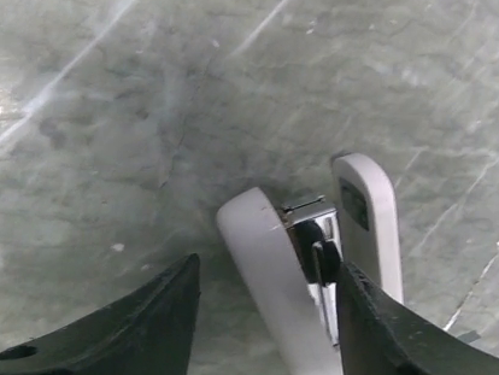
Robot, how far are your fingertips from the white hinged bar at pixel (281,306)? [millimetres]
14 millimetres
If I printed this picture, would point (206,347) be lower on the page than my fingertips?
yes
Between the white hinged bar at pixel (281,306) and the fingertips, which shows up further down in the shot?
the white hinged bar at pixel (281,306)
